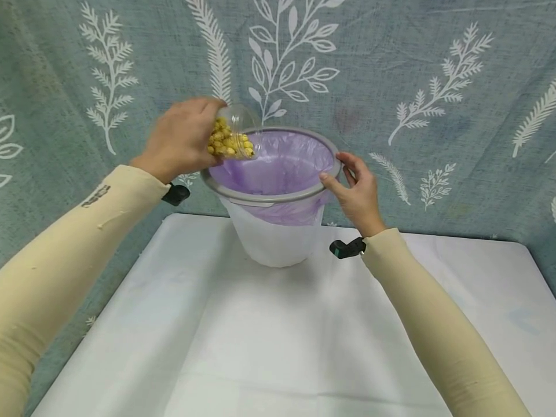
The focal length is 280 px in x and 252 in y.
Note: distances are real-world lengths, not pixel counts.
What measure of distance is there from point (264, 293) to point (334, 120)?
1.510 feet

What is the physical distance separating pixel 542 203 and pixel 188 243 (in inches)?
34.96

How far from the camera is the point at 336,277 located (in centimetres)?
67.0

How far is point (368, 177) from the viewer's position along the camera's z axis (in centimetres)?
44.9

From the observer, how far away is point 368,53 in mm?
491

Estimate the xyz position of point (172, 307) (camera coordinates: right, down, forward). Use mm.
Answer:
(-227, 240, 646)

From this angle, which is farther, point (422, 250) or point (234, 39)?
point (422, 250)

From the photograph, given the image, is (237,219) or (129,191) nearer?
(129,191)

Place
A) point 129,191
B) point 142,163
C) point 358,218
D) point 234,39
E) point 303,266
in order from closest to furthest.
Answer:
point 129,191
point 142,163
point 358,218
point 234,39
point 303,266

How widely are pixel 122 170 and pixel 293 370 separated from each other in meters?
0.478

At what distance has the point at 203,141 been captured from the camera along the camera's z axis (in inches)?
16.51

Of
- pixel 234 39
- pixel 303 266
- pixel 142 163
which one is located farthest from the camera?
pixel 303 266

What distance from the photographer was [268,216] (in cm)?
48.3

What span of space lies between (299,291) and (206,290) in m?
0.215

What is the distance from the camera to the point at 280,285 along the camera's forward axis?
666 mm

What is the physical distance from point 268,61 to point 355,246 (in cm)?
41.2

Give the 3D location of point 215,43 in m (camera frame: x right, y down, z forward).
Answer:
(-0.110, -0.327, 0.518)

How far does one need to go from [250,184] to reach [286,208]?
18.5cm

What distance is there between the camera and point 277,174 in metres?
0.629

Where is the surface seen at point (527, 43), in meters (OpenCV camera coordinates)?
(0.415, -0.307, 0.418)

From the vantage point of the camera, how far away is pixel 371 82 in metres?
0.529

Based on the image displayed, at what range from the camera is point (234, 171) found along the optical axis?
62.4cm

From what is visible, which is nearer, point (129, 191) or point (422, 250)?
point (129, 191)
